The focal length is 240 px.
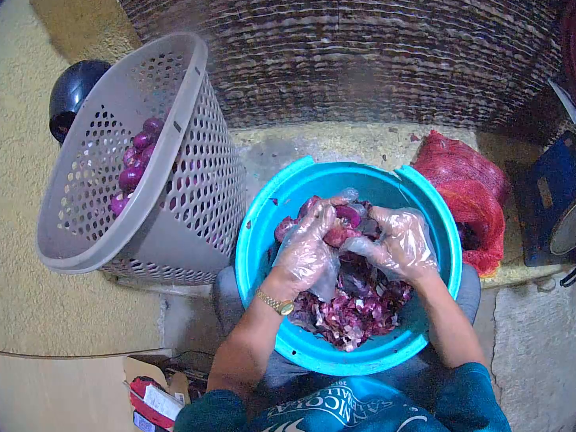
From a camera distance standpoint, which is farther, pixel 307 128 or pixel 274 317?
pixel 307 128

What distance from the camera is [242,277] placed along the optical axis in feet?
1.317

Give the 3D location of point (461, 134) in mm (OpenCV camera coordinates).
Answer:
(569, -275, 625)

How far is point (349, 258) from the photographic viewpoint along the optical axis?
42.0 cm

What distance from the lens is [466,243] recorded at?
41.6 cm

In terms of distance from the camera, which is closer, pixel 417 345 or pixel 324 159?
pixel 417 345

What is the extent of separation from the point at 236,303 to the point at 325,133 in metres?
0.532

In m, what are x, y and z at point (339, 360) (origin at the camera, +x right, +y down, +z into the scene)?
(0.082, 0.243, 0.351)

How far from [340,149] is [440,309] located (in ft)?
1.653

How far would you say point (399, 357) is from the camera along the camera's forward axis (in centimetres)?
32.6

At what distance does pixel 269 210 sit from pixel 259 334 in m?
0.221

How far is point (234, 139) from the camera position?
2.413 ft

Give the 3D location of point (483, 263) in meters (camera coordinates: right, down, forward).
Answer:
(0.411, 0.100, 0.388)

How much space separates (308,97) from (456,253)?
0.522 metres

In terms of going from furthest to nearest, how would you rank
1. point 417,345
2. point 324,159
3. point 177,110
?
1. point 324,159
2. point 417,345
3. point 177,110

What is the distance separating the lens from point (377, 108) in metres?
0.609

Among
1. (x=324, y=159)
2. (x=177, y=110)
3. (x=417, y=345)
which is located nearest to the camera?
(x=177, y=110)

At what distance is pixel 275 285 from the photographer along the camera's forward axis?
31.5cm

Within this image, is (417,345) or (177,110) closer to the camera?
(177,110)

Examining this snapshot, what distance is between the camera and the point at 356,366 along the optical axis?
33.4 centimetres

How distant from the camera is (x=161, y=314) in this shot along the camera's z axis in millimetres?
887

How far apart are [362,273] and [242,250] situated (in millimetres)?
214

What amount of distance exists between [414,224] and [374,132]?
451 millimetres
